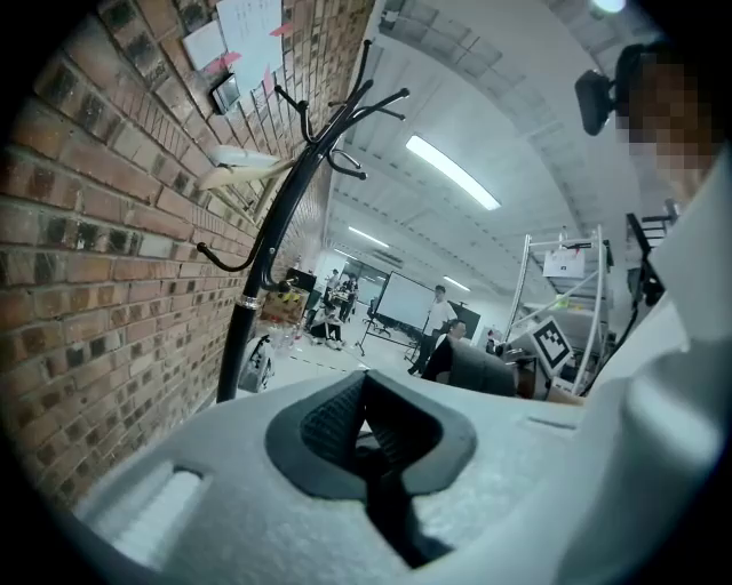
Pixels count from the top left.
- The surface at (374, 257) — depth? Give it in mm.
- 4101 mm
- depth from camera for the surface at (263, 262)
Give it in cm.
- 33.0 cm
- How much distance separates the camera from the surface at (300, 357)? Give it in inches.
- 84.2 in
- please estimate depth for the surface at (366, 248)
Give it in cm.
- 408.3 cm
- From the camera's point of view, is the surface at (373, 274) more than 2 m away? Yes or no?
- Yes
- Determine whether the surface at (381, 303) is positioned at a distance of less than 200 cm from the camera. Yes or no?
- No
